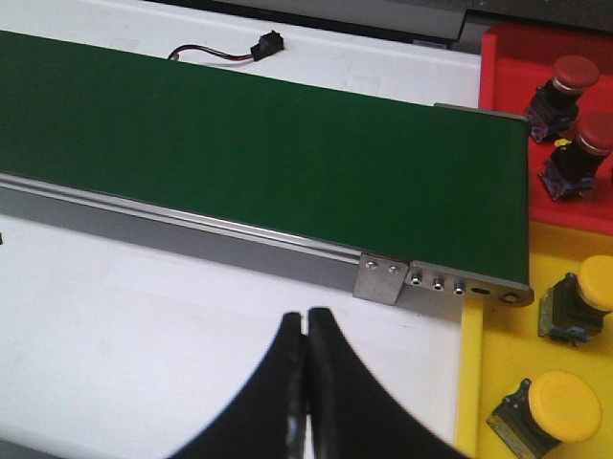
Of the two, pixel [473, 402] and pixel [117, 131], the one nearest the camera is pixel [473, 402].
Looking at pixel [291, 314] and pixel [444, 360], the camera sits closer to pixel [291, 314].
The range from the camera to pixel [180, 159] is 361 mm.
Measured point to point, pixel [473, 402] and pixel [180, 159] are 268 mm apart.
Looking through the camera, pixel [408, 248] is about 320 mm away.
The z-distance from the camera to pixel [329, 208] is 337 mm.
